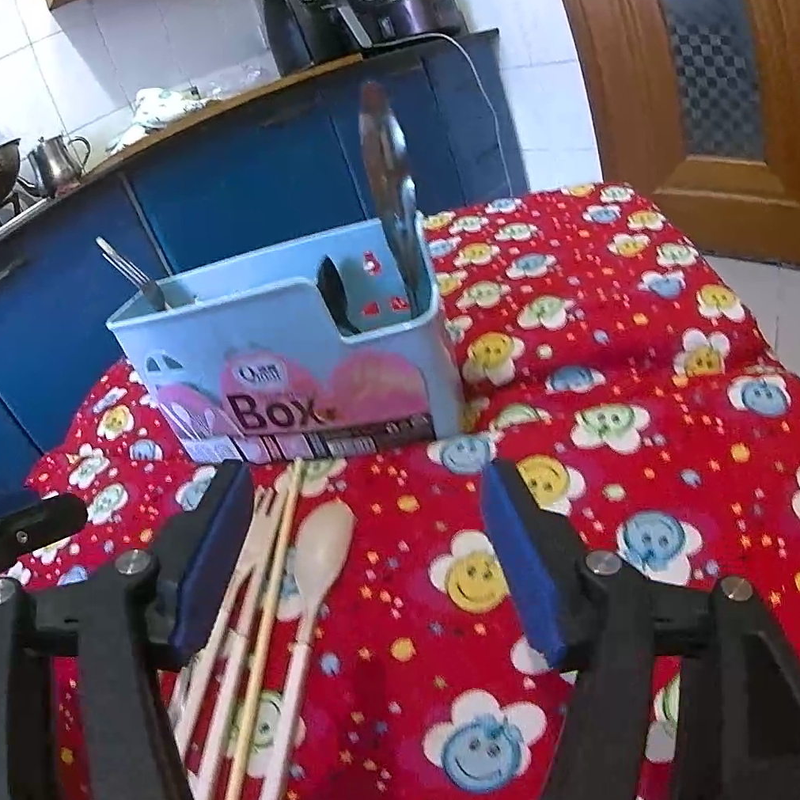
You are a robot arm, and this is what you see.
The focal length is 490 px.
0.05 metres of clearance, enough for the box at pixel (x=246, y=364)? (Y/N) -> N
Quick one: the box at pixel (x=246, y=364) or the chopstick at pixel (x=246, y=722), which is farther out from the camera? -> The box, it's more distant.
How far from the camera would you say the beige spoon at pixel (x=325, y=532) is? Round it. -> 8 inches from the camera.
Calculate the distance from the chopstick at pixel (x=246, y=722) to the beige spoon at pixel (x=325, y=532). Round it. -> About 4 inches.
